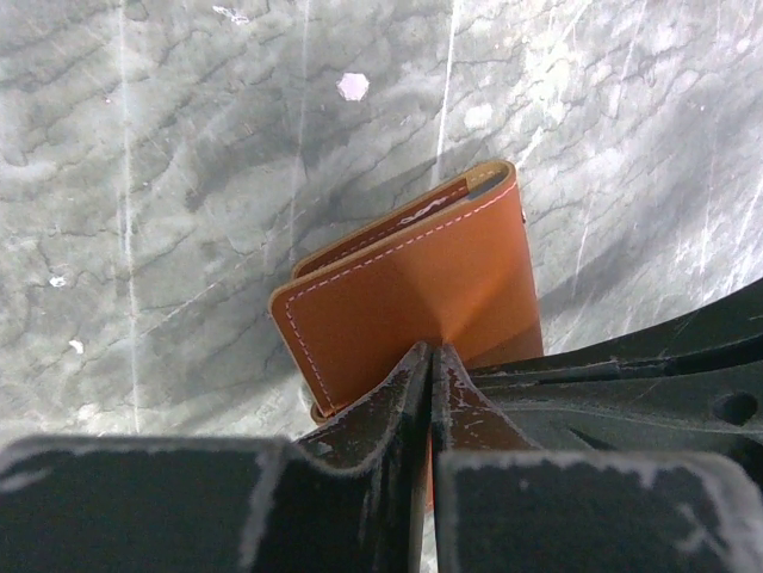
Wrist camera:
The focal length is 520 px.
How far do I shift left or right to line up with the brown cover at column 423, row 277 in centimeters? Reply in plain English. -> Measured sideways from the fingers, the position of the brown cover at column 423, row 277 is 0.2cm to the left.
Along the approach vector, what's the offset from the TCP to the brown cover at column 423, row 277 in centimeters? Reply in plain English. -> The axial distance from the jaws to the brown cover at column 423, row 277 is 0.9cm.
